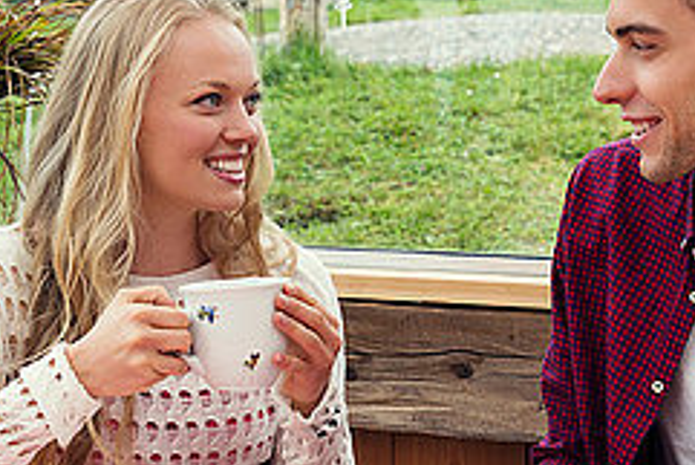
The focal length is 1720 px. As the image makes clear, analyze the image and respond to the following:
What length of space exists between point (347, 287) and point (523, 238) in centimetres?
37

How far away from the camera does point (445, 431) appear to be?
2.66 meters

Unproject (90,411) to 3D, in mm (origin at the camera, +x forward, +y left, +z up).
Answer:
(1666, 244, -170)

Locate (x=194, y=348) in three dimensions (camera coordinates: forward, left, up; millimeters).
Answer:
(1501, 131, -100)

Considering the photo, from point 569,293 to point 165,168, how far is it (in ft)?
1.55

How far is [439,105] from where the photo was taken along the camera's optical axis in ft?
9.89

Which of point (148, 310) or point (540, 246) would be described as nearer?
point (148, 310)

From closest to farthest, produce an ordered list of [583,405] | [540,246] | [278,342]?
[278,342] < [583,405] < [540,246]

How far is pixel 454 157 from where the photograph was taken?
3.00 metres

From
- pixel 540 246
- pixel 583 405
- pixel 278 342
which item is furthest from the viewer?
pixel 540 246

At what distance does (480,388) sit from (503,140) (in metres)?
0.53

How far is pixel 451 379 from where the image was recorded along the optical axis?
265cm

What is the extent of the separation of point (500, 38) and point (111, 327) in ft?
4.97

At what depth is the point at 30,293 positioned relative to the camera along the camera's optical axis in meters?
1.90

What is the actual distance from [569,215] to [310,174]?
4.04 ft

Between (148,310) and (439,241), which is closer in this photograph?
(148,310)

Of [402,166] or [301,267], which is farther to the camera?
[402,166]

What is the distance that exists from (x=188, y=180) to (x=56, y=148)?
0.58ft

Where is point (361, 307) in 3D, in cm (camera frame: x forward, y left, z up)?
(271, -2, -12)

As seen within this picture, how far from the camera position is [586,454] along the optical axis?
1.83 m

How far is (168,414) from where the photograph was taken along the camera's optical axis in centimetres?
187

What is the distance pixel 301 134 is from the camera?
3.11 metres

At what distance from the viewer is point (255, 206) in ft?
6.62
